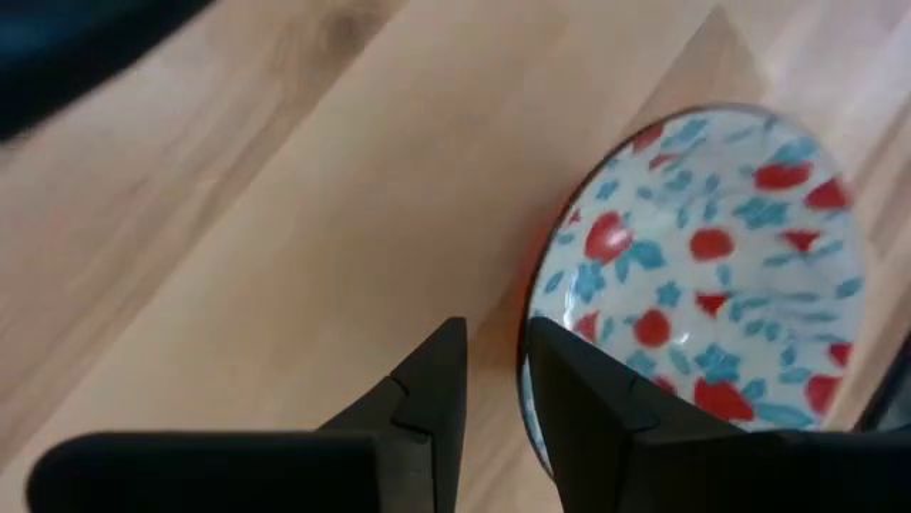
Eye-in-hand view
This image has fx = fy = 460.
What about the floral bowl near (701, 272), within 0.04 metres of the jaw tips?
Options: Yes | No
No

